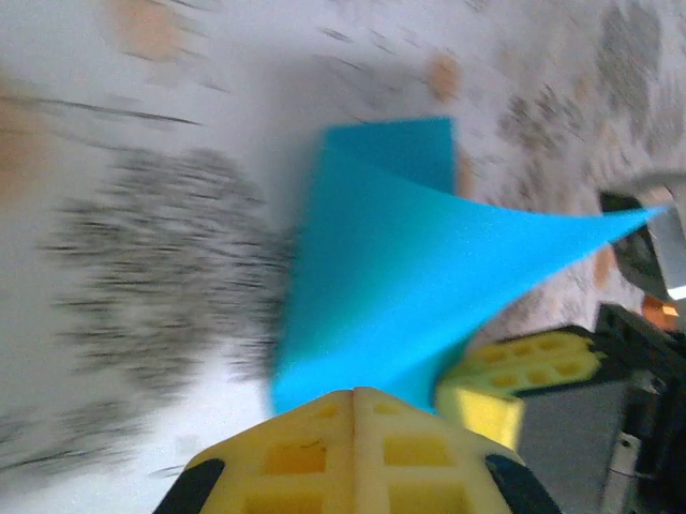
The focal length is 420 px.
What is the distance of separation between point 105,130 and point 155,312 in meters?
0.039

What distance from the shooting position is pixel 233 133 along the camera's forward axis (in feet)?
0.328

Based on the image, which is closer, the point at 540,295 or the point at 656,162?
the point at 540,295

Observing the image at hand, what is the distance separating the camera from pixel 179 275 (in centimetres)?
9.6

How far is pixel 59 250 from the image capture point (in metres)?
0.079

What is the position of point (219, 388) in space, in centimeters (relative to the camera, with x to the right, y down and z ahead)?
(-3.3, 3.4, 10.7)

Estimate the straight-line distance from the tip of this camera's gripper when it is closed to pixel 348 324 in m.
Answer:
0.038

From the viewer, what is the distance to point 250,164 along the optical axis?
0.342 ft

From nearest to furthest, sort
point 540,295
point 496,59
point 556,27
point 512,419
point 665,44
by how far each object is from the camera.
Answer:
1. point 512,419
2. point 496,59
3. point 556,27
4. point 540,295
5. point 665,44

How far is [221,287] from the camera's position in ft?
0.340

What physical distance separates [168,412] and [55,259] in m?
0.044

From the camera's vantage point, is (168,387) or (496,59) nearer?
(168,387)

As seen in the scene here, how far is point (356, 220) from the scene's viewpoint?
0.405 feet

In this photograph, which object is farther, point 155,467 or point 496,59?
point 496,59

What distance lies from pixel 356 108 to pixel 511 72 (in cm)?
10.1

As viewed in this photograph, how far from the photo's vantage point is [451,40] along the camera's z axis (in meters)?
0.153

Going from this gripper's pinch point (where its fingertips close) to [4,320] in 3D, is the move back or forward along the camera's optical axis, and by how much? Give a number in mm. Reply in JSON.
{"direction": "back", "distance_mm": 19}

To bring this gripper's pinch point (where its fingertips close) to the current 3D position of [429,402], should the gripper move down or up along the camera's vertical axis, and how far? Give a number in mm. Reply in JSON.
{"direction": "down", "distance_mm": 26}

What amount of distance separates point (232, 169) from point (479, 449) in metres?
0.080

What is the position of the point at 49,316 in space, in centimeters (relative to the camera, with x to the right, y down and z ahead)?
(-5.7, 1.1, 8.0)

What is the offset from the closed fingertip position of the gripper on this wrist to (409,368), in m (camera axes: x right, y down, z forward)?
(0.022, 0.008, 0.064)

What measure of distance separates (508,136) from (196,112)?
0.148 metres

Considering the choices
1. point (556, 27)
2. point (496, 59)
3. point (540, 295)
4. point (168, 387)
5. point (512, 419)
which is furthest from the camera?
point (540, 295)

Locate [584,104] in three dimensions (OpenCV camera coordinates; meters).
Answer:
(0.144, -0.093, 0.251)

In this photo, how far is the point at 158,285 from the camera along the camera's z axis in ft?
0.305

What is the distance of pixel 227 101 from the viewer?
0.098 metres
